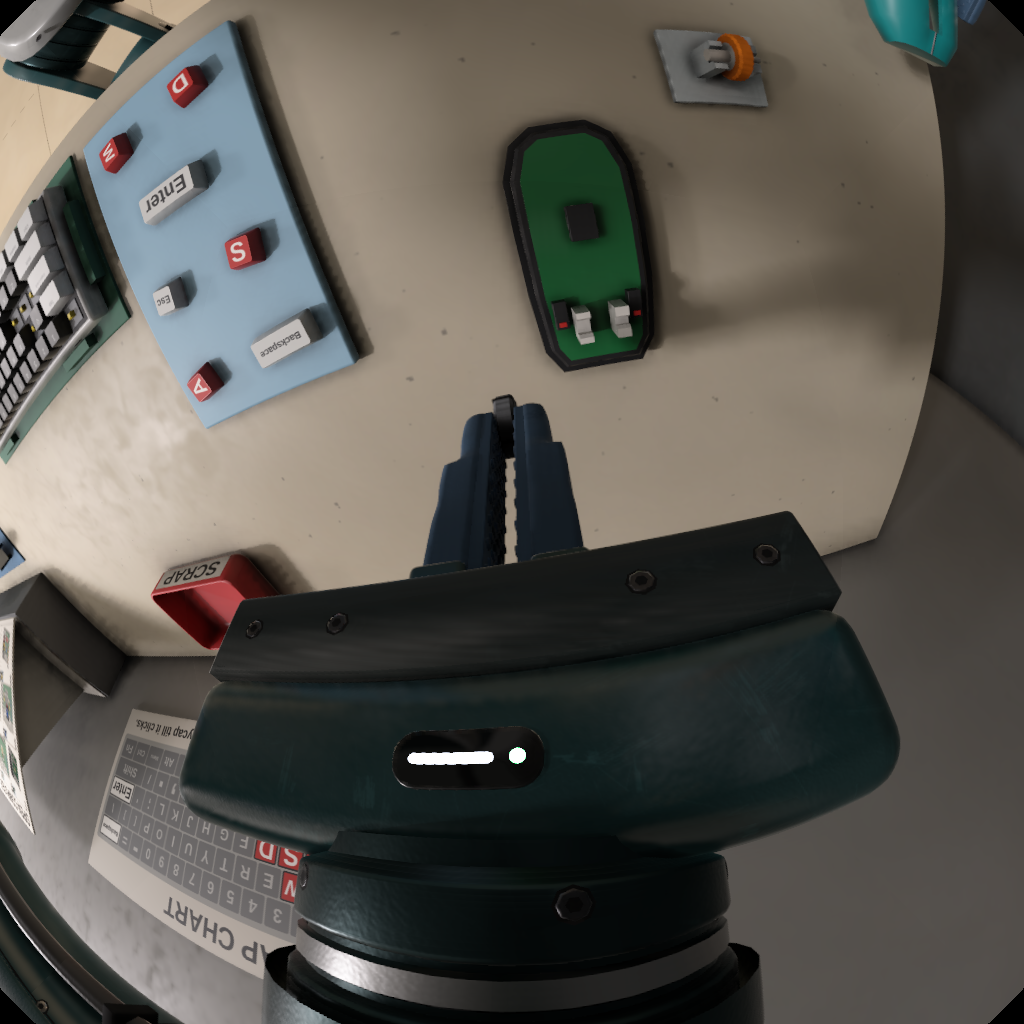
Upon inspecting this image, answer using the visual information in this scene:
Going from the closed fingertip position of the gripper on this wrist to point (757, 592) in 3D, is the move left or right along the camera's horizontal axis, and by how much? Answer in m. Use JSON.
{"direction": "right", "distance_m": 0.036}

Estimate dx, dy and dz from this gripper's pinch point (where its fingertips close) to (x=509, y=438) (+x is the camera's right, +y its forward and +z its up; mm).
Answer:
(0, -7, -3)

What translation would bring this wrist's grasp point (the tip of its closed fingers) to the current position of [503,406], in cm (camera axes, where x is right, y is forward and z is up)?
(-0.2, -0.7, 0.8)

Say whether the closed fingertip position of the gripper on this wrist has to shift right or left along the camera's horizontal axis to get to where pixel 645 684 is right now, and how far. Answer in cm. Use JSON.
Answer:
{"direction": "right", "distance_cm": 1.7}

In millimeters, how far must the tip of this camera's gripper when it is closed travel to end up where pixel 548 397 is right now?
76

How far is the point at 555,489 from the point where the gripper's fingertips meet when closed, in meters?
0.06

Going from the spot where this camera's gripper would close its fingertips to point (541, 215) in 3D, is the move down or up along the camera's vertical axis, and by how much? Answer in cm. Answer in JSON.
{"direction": "up", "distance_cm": 9.4}

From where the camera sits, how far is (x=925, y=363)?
184 mm

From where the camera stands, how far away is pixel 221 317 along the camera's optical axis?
166mm

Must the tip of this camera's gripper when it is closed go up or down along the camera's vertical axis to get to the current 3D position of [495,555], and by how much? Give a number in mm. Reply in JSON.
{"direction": "down", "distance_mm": 39}

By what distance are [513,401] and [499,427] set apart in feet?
0.04

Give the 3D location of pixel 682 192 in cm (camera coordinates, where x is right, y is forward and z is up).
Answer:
(7.8, 14.3, 14.7)

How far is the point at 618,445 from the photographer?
236mm

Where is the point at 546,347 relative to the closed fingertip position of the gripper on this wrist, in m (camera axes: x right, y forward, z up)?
(0.017, 0.039, 0.049)

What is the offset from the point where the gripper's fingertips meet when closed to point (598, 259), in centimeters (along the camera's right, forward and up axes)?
(3.8, 0.7, 8.1)

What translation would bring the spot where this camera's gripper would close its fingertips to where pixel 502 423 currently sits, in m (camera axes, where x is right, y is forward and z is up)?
(-0.002, -0.008, 0.002)

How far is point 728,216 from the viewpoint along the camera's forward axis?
148 mm

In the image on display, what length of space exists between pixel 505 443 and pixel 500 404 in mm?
14

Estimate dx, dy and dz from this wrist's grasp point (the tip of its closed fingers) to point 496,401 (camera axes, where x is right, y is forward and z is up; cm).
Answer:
(-0.5, -0.5, 1.0)
